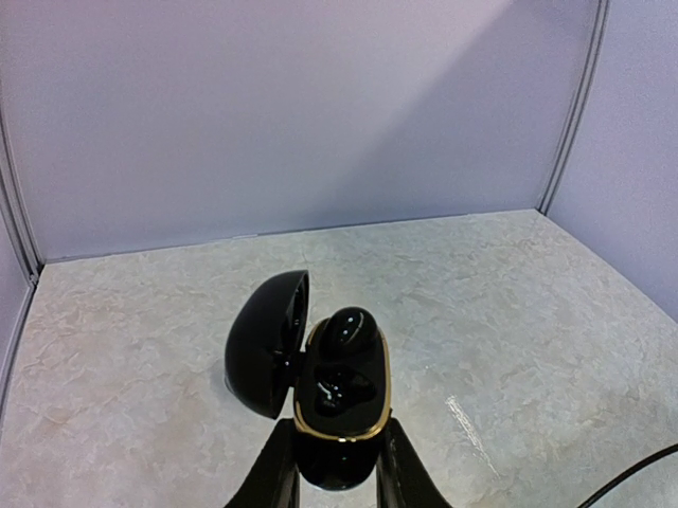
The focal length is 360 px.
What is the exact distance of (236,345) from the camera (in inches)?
2.95

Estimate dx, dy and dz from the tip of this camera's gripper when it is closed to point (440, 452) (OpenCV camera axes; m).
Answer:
(0.104, 0.150, 0.219)

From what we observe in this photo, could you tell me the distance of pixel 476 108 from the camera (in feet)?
2.112

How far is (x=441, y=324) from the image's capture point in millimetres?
473

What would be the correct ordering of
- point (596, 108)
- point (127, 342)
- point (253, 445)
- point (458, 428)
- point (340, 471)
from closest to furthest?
point (340, 471) → point (253, 445) → point (458, 428) → point (127, 342) → point (596, 108)

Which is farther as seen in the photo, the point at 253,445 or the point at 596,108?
the point at 596,108

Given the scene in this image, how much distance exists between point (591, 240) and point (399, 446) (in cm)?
96.3

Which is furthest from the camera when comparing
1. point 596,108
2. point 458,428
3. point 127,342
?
point 596,108

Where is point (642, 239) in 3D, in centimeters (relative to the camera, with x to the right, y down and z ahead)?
(72.3, -2.3, 63.8)

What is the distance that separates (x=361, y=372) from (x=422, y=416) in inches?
12.47

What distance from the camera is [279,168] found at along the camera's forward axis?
0.567 metres

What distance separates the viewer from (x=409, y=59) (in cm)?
53.8

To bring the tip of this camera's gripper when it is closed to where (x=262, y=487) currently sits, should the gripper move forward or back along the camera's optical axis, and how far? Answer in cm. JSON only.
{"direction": "back", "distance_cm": 3.1}

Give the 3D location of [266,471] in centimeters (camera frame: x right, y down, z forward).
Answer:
(-1.5, 4.8, 6.7)

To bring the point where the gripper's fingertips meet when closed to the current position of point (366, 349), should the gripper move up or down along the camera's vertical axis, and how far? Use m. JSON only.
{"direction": "up", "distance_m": 0.027}

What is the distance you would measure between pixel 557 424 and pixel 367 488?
24.4cm

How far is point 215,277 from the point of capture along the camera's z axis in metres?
0.493

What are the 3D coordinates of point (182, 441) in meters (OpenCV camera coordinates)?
(-0.145, 0.182, 0.287)

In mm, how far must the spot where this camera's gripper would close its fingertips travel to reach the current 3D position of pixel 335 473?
22

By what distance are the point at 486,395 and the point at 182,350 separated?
14.08 inches

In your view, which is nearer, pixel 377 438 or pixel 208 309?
pixel 377 438

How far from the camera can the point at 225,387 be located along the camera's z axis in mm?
349

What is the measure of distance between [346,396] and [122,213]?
0.547 m

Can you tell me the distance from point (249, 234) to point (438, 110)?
409 millimetres

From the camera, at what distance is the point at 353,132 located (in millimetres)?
580

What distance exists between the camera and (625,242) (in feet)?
2.245
